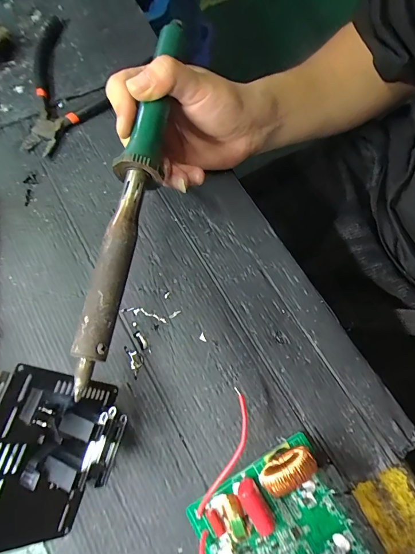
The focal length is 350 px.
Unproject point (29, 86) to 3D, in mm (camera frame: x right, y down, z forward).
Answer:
(-184, -197, 362)

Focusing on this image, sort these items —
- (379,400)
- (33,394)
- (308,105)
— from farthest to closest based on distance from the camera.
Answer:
(308,105), (379,400), (33,394)

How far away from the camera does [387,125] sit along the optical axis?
0.39 metres

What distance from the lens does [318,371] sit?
264 mm

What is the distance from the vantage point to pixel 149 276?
29.2 cm

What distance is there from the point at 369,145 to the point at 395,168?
0.125 ft

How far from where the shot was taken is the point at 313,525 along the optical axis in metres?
0.23

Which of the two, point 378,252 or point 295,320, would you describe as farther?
point 378,252

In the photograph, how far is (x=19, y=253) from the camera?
300mm

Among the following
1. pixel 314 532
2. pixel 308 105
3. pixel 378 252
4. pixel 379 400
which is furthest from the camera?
pixel 378 252

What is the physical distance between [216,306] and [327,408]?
0.11 m

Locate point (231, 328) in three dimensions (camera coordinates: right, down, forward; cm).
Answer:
(1.9, 4.0, 27.6)

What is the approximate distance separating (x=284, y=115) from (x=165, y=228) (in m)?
0.14

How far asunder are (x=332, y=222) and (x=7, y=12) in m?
0.44

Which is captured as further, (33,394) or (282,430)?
(282,430)

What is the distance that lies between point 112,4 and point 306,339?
1.959 feet

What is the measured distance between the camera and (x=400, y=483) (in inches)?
9.51

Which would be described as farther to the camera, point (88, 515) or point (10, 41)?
point (10, 41)

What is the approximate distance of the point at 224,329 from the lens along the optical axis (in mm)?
276

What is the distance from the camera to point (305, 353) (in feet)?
0.88

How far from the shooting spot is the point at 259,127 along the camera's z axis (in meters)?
0.29

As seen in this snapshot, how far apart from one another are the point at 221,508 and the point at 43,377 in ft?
0.47

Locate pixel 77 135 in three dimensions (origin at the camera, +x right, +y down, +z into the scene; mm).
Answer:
(-126, -136, 339)
